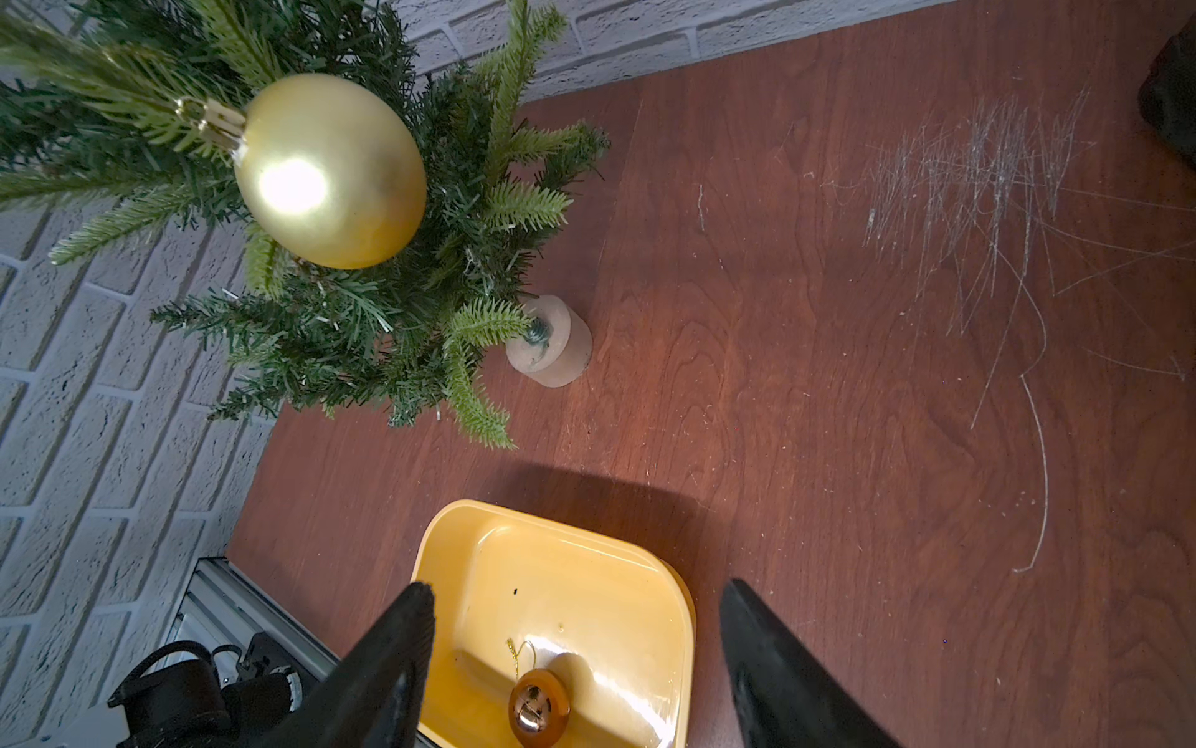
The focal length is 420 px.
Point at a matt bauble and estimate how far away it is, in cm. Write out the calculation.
Position in the image: (326, 172)
Endpoints: (247, 205), (408, 129)
Size in the image = √((408 - 247)² + (205 - 129)²) = 178 px
True size ≈ 5.4 cm
Distance = focal length × true size / size in the image = 420 × 5.4 / 178 = 12.7 cm
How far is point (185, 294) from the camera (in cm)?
61.6
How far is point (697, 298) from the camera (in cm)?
38.8
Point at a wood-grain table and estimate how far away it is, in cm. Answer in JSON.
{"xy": [808, 389], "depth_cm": 32.4}
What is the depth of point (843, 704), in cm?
6.1
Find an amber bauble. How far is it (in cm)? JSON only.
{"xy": [539, 705], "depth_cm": 31.8}
